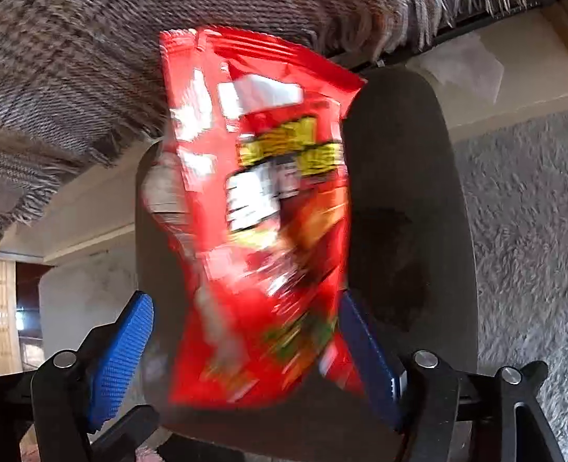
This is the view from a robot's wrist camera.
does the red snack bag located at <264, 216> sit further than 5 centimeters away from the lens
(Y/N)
Y

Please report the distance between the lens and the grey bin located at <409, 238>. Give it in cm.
around 13.2 centimeters

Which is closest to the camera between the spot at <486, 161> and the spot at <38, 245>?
the spot at <486, 161>

